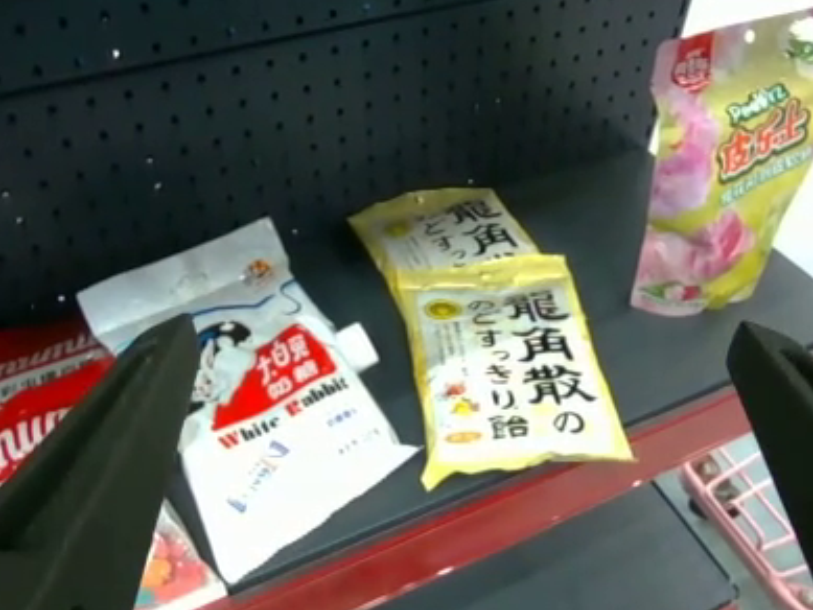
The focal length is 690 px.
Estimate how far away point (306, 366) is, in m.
0.430
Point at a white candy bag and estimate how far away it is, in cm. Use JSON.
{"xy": [272, 414], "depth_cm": 41.3}
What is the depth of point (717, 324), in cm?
52.1
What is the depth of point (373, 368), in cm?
47.9
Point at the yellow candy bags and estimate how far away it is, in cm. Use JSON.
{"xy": [513, 372], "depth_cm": 45.2}
